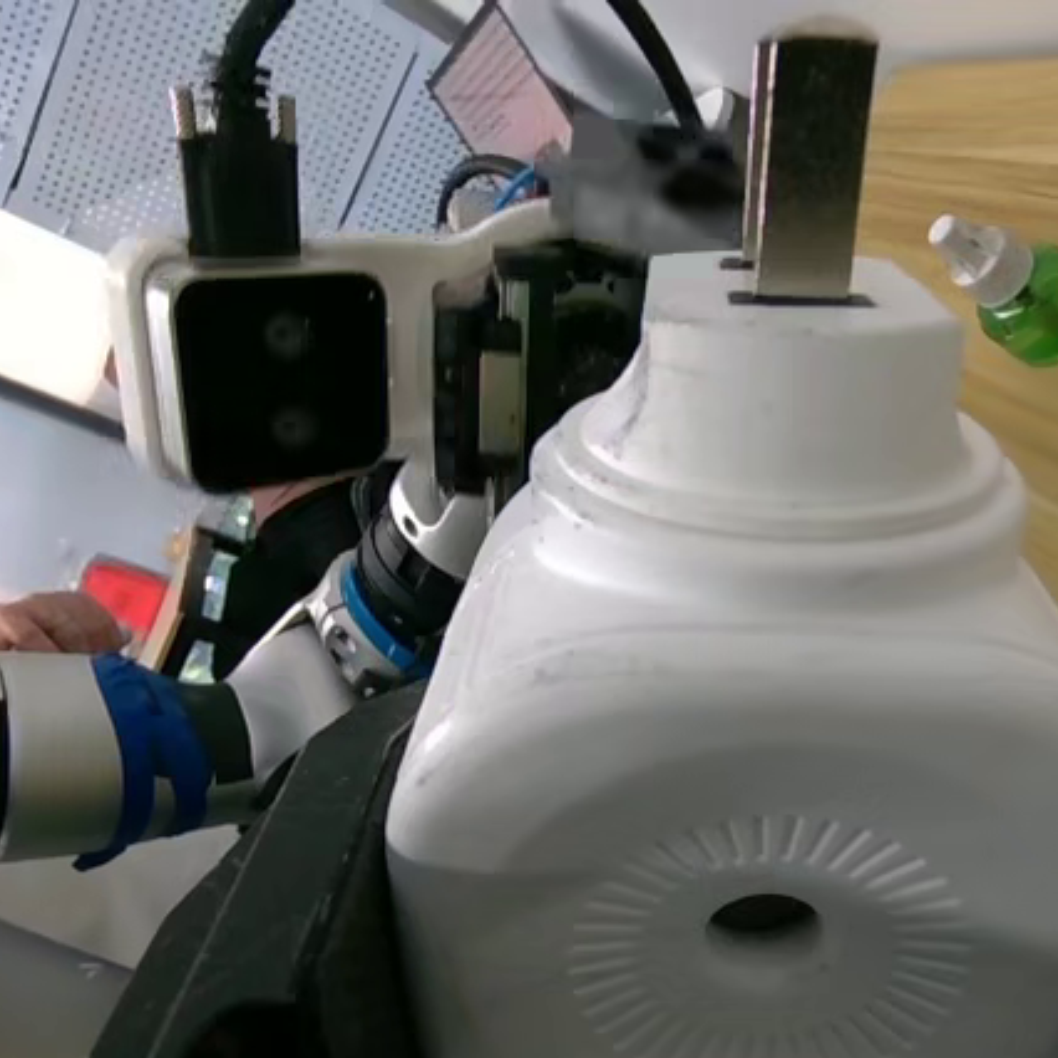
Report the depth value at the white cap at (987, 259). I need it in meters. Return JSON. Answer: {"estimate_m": 0.375}
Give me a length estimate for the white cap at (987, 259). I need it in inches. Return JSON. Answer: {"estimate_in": 1.7}
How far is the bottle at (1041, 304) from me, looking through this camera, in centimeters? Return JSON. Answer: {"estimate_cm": 38.6}
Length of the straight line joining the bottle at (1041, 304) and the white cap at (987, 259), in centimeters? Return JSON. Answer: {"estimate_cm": 3.1}
